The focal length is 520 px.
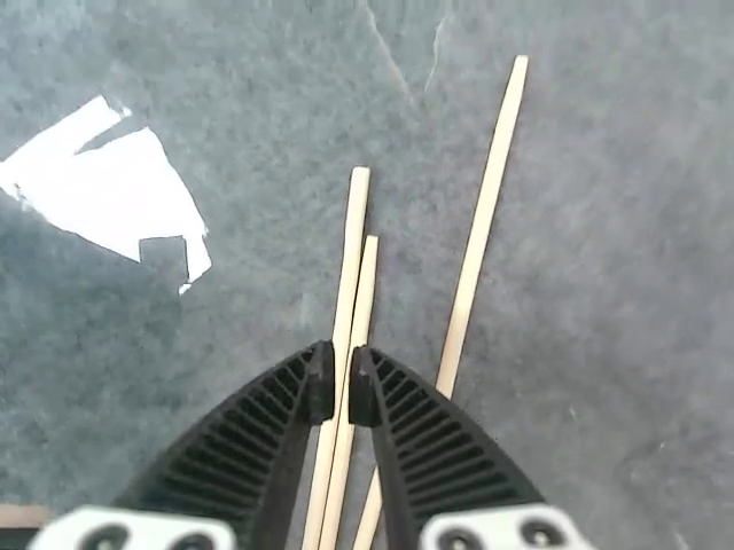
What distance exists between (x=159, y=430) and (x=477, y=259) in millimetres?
126

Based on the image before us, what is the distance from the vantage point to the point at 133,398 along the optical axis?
185mm

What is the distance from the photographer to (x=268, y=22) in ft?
0.56

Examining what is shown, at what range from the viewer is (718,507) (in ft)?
0.61

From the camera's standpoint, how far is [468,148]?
0.17m

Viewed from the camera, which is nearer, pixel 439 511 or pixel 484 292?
pixel 439 511

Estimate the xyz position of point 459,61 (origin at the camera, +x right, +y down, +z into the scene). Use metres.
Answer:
(0.032, -0.068, 0.170)

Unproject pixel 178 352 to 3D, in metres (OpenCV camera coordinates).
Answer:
(-0.064, 0.029, 0.183)

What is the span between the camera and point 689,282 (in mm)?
176

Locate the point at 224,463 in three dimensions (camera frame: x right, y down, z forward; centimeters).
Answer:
(-2.3, 3.4, 9.0)

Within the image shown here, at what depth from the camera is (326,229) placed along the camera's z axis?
17.7 cm

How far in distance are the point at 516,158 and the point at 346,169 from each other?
5.6 cm

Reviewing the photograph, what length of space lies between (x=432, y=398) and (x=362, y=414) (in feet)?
0.07

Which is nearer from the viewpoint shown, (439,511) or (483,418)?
(439,511)

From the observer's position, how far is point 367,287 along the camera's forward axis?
179mm

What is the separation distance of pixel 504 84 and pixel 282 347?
0.12m

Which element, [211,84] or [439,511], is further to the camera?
[211,84]

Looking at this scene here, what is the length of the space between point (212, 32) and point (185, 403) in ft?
0.41

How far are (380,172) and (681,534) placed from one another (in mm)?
168

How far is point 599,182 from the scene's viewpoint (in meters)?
0.17

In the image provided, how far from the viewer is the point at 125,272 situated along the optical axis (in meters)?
0.18
